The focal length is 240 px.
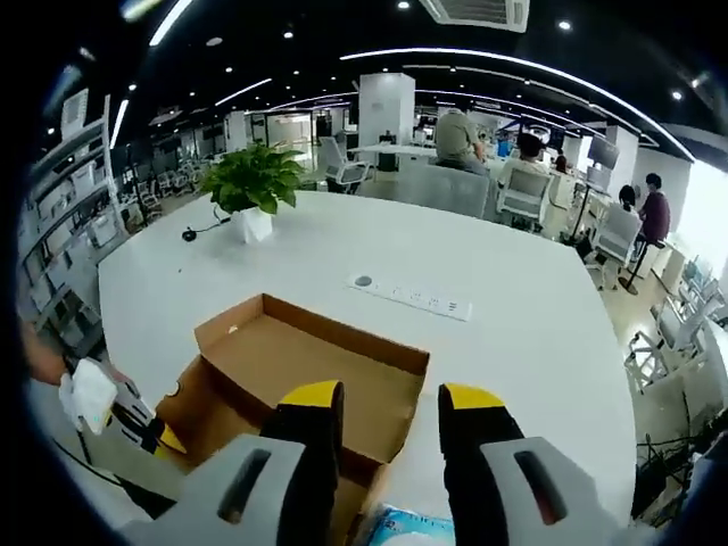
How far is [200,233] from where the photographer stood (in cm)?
81.5

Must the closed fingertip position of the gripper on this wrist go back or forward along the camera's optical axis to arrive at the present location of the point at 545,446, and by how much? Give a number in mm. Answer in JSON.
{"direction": "back", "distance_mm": 81}

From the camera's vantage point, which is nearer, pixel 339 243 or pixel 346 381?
pixel 346 381

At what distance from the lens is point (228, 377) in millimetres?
245

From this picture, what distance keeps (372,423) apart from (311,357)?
134mm

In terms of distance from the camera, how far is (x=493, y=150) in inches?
159.92

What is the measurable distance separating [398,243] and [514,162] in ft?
5.690

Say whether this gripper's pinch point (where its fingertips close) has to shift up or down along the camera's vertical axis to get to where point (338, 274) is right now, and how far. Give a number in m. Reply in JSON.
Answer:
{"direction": "up", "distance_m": 0.064}

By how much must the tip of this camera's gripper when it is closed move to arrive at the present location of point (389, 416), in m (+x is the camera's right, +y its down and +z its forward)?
(-0.003, 0.106, 0.119)

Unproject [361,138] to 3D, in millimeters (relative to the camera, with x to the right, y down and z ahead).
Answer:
(-482, -3172, 4764)

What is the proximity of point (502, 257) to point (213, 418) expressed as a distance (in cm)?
82.6

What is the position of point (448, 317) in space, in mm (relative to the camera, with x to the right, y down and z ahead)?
(137, 82, 479)

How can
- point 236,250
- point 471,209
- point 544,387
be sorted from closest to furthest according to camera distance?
point 544,387, point 236,250, point 471,209

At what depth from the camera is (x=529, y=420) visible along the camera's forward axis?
0.285 m

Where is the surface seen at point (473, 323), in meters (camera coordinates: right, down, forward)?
(0.188, 0.094, 0.465)

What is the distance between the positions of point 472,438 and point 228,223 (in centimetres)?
112.7

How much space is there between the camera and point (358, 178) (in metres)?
2.619

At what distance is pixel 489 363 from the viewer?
38.5cm

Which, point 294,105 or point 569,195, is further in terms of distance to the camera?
point 294,105

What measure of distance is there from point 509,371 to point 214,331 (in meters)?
0.496

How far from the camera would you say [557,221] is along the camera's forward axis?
11.528 ft

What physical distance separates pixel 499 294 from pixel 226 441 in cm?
63.8

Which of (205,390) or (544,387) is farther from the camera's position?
(544,387)

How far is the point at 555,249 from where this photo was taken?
0.767 meters

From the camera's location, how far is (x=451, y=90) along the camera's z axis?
4498 millimetres

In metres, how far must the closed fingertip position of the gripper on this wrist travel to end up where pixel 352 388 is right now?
0.182

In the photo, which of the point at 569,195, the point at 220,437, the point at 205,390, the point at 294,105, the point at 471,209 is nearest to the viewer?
the point at 220,437
